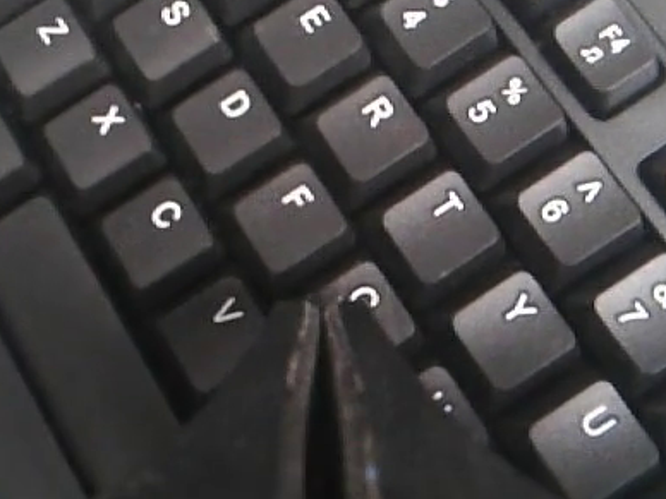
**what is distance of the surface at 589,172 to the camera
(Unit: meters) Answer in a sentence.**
In camera coordinates, the surface at 589,172 has a depth of 0.132 meters.

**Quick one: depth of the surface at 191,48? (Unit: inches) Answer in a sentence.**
The distance from the camera to the surface at 191,48 is 5.4 inches.

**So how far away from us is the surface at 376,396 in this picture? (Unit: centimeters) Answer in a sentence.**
The estimated depth of the surface at 376,396 from the camera is 8.9 centimeters.

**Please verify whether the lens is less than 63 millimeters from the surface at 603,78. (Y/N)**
N

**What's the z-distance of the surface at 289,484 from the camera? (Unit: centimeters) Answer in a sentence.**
The estimated depth of the surface at 289,484 from the camera is 7.2 centimeters.

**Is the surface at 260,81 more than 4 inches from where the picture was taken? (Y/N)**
Y

